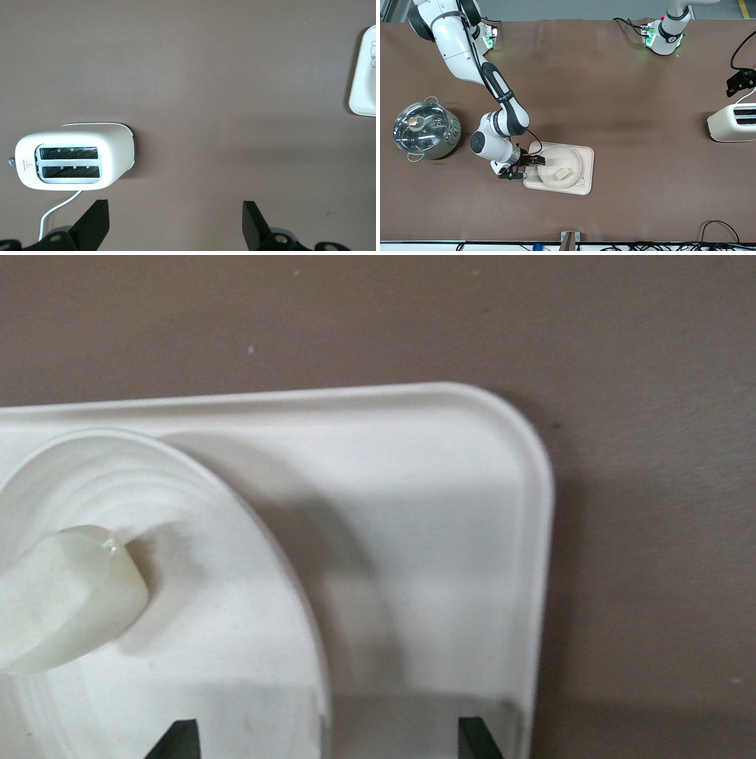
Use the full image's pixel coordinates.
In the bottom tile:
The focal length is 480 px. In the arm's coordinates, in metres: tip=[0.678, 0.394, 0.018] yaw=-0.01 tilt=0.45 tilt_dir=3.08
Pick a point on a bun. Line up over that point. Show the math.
Bun: pixel (57, 597)
Spot straight below the gripper: (346, 716)
Error right in the picture ≈ -0.090 m
Error up in the picture ≈ 0.046 m
Picture right, in the arm's axes = (cos(yaw), sin(yaw)) = (cos(-0.01), sin(-0.01)) = (1.000, -0.010)
Picture up, in the arm's axes = (-sin(yaw), cos(yaw)) = (0.010, 1.000)
Move = error right * picture right + error up * picture up = -0.090 * (1.000, -0.010) + 0.046 * (0.010, 1.000) = (-0.090, 0.047) m
New position = tip + move = (0.678, 0.394) + (-0.090, 0.047) = (0.588, 0.441) m
Length of the move = sqrt((-0.090)^2 + 0.047^2) = 0.102 m
Lined up before the move (within 0.02 m)? 0.102 >= 0.02, so no
